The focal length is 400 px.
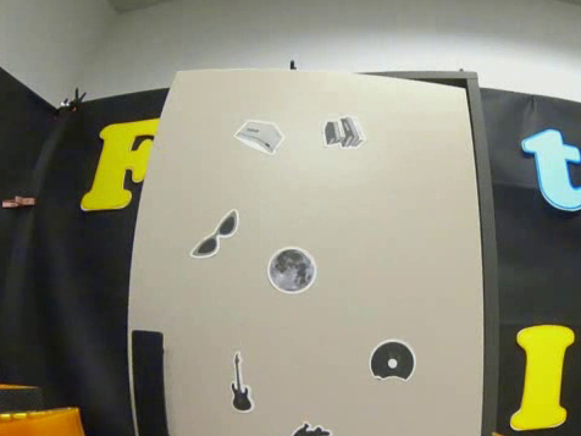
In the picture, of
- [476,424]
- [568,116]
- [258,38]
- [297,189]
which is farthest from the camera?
[258,38]

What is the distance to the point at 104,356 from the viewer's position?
0.920 metres

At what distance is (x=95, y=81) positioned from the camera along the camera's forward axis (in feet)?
5.131

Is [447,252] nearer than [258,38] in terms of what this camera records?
Yes

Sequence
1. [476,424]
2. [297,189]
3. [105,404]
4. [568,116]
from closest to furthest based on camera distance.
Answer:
[476,424]
[297,189]
[105,404]
[568,116]

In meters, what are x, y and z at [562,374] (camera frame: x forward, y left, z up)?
(0.724, -0.661, -0.433)

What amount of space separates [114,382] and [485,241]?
97.8 cm

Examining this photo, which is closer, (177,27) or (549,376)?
(549,376)

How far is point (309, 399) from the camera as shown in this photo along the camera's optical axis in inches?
14.23

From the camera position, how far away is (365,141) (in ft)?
1.475

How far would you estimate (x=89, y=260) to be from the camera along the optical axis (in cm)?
101.7

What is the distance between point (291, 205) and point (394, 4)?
4.778 ft

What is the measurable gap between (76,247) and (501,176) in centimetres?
121.2

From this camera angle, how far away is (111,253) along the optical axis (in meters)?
1.013

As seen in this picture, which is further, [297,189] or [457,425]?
[297,189]

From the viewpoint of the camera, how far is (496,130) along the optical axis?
3.242ft

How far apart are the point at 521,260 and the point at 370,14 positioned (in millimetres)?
1245

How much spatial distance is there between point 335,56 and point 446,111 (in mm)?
1044

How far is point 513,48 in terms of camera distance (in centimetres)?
119.4

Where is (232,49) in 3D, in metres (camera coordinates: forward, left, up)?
(1.461, 0.269, 0.775)

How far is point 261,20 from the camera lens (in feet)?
4.963

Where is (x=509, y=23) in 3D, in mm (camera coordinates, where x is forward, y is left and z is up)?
(1257, -824, 960)

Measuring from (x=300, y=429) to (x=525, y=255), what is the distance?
2.558 feet
